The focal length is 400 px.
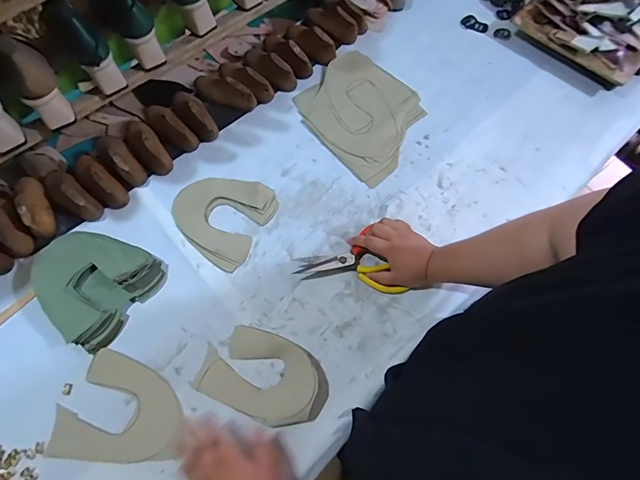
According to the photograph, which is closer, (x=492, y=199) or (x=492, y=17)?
(x=492, y=199)

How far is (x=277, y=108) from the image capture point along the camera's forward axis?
32.52 inches

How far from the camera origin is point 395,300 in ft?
2.165

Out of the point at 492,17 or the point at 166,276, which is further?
the point at 492,17

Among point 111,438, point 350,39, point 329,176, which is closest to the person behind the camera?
point 111,438

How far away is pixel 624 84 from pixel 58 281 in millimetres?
1115

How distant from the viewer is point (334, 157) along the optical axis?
77.2cm

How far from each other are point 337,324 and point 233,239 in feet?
0.771

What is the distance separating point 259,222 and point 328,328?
22.6 centimetres

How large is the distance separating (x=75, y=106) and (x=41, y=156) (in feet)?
0.778

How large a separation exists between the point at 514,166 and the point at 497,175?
0.040 metres

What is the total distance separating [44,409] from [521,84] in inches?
41.53

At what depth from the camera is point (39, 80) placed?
0.604 metres

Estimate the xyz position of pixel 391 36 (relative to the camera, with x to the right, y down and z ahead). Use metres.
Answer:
(0.160, -0.454, 0.881)

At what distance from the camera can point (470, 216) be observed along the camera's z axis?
0.720 metres

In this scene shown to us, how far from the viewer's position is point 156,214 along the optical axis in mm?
720

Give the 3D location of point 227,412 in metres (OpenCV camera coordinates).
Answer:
(-0.139, 0.259, 0.595)

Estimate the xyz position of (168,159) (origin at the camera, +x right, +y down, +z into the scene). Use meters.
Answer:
(-0.288, -0.153, 0.751)

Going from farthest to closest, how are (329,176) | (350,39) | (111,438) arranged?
(350,39), (329,176), (111,438)

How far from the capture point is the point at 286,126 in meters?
0.805

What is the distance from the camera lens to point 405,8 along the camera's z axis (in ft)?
3.033

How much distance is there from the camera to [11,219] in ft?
2.273

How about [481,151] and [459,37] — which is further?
[459,37]
